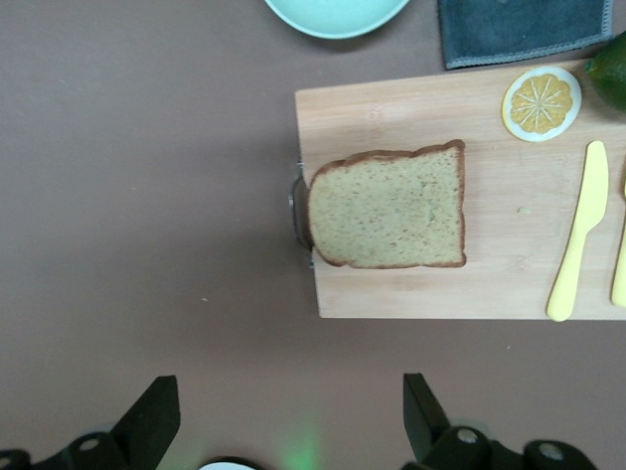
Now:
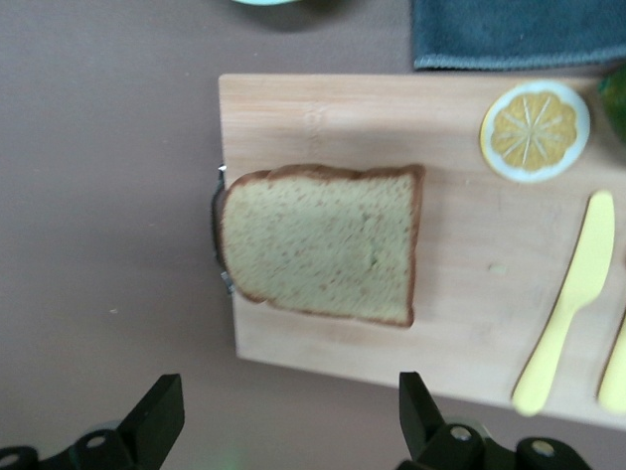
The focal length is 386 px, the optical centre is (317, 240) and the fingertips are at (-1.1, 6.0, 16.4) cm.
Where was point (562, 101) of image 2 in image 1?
[559, 79]
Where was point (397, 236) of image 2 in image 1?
[449, 195]
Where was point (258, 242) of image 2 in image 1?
[339, 217]
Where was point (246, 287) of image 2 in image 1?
[331, 255]
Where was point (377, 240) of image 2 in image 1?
[433, 201]
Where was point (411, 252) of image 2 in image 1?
[460, 206]
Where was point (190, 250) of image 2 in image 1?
[272, 236]
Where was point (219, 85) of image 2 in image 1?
[295, 99]
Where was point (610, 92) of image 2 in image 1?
[594, 69]
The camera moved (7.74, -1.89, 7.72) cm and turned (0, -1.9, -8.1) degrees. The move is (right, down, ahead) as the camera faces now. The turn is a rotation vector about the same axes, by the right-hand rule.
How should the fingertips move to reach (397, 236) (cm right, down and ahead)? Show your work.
Same point in image 1: (449, 195)
Lens distortion: small
With the camera's turn undone = (449, 195) rotated by (0, 1.9, 8.1) degrees = (469, 215)
Shift in x = 469 - 397 = 72 px
Pixels from centre = 469 - 317 = 152 px
Depth = (focal length * move right - pixels from centre * move ahead) / shift = (386 * 7.74 - 152 * 7.72) / 72 = (2987.64 - 1173.44) / 72 = 1814.2 / 72 = 25.2 cm
Right of the camera = (x - centre x) * depth / focal length = (397 - 317) * 25.2 / 386 = 5.2 cm
Down from the camera = (y - centre y) * depth / focal length = (236 - 240) * 25.2 / 386 = -0.3 cm
Offset = (right, down, depth) - fingertips = (5.2, -0.3, 25.2) - (-1.1, 6.0, 16.4) = (6.3, -6.3, 8.8) cm
Between the fingers? no
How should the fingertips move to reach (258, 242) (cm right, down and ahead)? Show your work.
Same point in image 1: (339, 217)
Lens distortion: small
With the camera's turn undone = (339, 217) rotated by (0, 1.9, 8.1) degrees = (355, 221)
Shift in x = 355 - 258 = 97 px
Pixels from centre = 355 - 317 = 38 px
Depth = (focal length * move right - pixels from centre * move ahead) / shift = (386 * 7.74 - 38 * 7.72) / 97 = (2987.64 - 293.36) / 97 = 2694.28 / 97 = 27.8 cm
Right of the camera = (x - centre x) * depth / focal length = (258 - 317) * 27.8 / 386 = -4.2 cm
Down from the camera = (y - centre y) * depth / focal length = (242 - 240) * 27.8 / 386 = 0.1 cm
Offset = (right, down, depth) - fingertips = (-4.2, 0.1, 27.8) - (-1.1, 6.0, 16.4) = (-3.1, -5.9, 11.4) cm
Between the fingers? no
